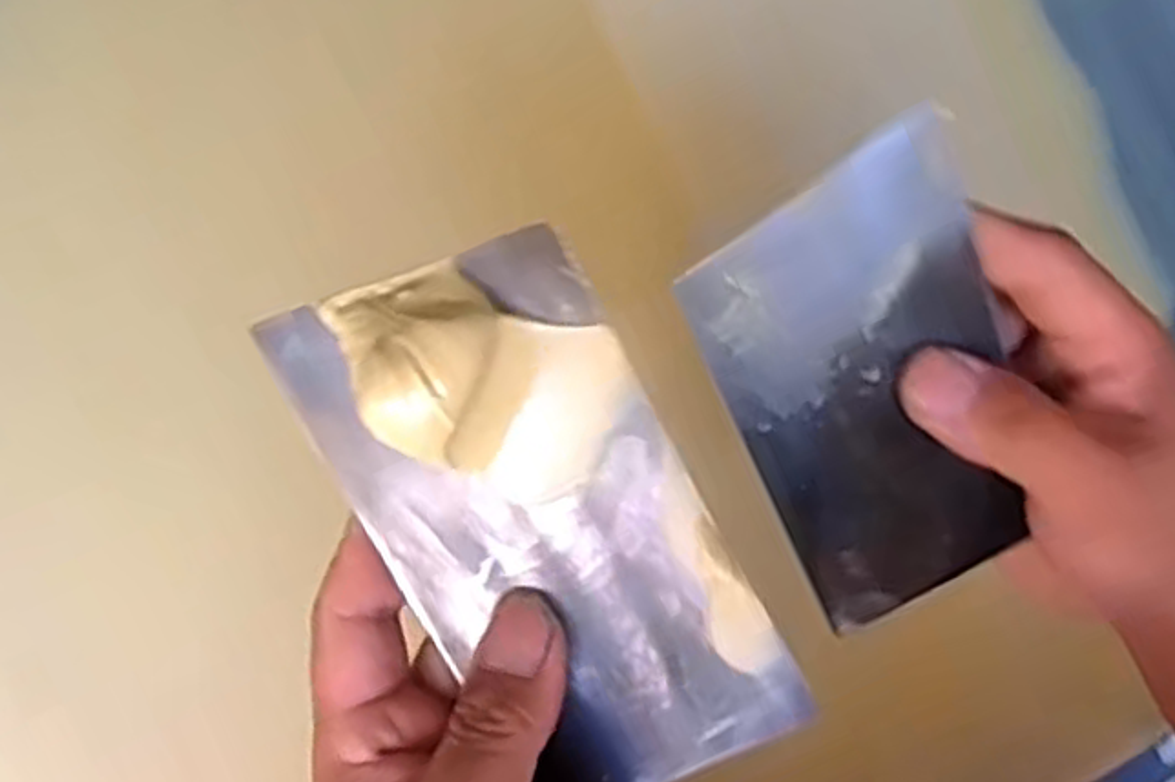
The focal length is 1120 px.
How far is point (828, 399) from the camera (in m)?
0.291
